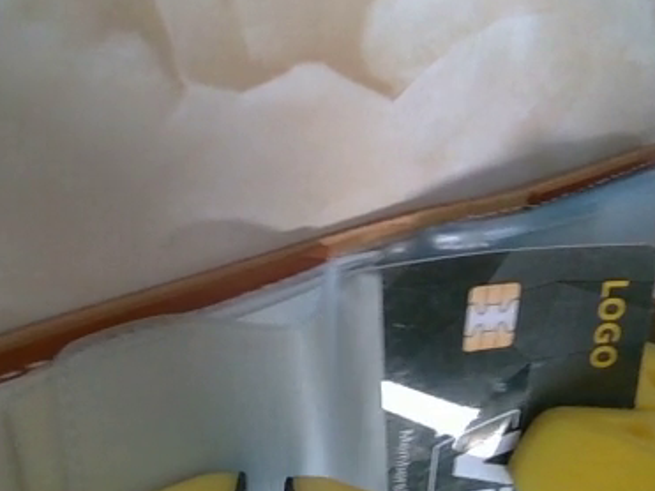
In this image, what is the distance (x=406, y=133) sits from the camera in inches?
4.00

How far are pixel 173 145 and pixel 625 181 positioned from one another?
0.093m

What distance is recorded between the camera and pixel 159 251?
0.078 metres

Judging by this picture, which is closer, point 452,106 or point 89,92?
point 89,92

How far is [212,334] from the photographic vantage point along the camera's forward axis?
85mm

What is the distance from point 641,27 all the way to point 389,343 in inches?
3.33

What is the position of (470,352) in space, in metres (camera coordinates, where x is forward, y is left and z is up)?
(0.110, -0.022, -0.017)

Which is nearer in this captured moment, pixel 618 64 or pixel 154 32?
pixel 154 32

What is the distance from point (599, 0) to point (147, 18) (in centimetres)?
8.9

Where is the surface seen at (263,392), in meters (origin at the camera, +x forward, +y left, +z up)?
(0.092, 0.009, -0.020)

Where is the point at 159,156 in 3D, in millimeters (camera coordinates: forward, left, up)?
(75, 18, 10)

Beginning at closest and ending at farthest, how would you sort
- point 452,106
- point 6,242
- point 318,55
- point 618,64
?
point 6,242 < point 318,55 < point 452,106 < point 618,64

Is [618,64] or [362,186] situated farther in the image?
[618,64]

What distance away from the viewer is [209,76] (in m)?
0.076

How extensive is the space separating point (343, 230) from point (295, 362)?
0.064 feet

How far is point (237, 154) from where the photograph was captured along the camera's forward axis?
82 mm

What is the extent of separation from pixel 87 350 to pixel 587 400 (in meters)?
0.085

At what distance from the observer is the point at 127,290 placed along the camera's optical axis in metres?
0.077

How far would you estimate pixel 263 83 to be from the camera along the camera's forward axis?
0.081m

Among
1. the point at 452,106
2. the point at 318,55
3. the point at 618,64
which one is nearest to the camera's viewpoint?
the point at 318,55

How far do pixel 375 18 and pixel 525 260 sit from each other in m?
0.043

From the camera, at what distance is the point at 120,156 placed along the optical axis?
7.1 centimetres

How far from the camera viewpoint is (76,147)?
2.66 inches
